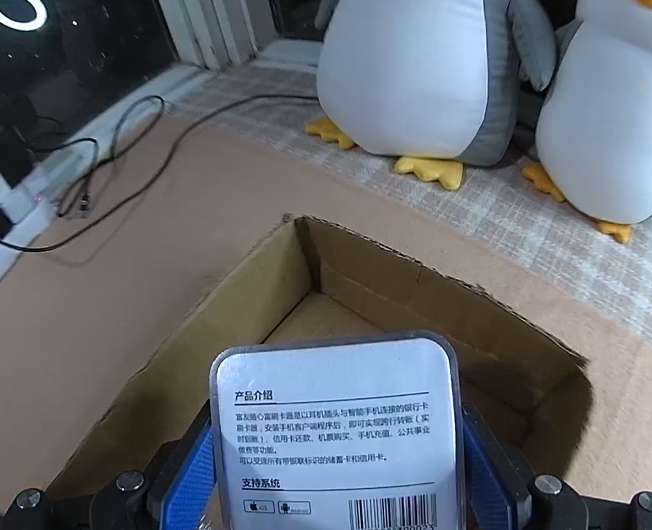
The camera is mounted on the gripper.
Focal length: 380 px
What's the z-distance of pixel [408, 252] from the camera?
The camera is 0.250 metres from pixel [408, 252].

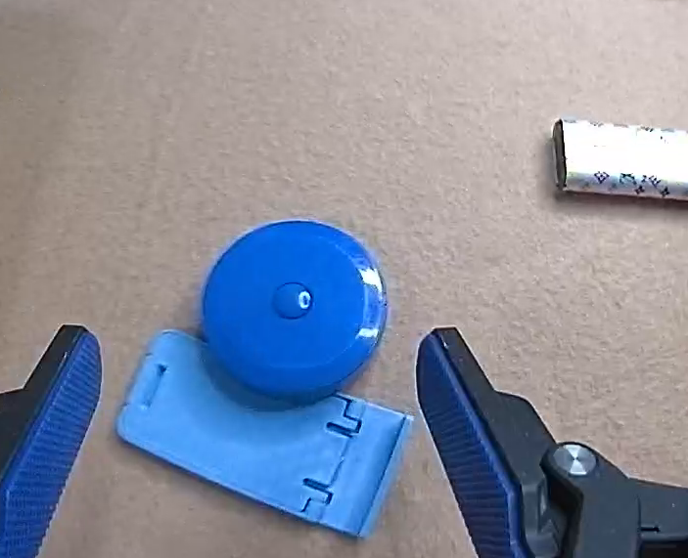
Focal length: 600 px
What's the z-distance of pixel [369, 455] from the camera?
The camera is 0.160 metres from pixel [369, 455].

